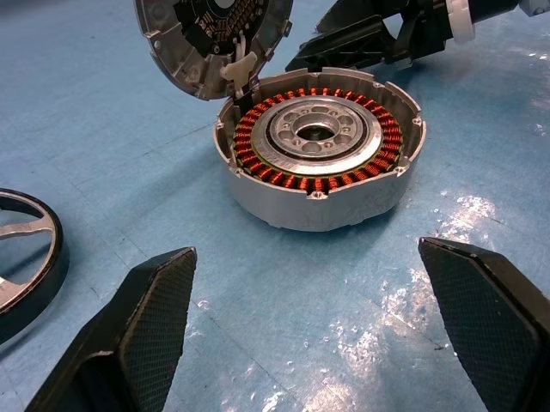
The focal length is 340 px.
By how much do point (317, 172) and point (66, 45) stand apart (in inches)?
12.99

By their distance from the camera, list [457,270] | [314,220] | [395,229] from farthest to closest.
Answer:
[395,229], [314,220], [457,270]

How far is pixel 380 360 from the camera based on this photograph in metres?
0.12

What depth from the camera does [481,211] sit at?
0.541 ft

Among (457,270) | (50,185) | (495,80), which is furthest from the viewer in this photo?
(495,80)

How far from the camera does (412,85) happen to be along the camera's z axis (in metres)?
0.24

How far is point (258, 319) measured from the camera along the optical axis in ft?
0.45

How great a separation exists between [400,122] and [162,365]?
0.15m

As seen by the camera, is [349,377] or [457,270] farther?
[349,377]

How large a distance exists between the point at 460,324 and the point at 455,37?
20.2 cm

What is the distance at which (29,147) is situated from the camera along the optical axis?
0.22 m

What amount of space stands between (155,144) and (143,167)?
0.02m

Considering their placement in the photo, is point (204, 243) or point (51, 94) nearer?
point (204, 243)

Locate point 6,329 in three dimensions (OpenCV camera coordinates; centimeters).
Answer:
(-10.0, 4.4, 12.4)

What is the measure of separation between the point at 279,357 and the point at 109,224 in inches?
4.31

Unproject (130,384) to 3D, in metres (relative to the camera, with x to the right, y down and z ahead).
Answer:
(-0.027, 0.033, 0.063)

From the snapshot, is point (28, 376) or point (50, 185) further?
point (50, 185)

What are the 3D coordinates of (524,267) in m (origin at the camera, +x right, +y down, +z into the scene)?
(0.107, 0.025, 0.144)

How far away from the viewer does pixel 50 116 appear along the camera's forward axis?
247 mm

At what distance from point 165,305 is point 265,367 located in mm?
61

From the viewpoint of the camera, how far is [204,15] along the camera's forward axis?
14.0 cm

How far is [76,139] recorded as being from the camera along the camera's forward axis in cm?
22.5

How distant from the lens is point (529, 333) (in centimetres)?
6.1
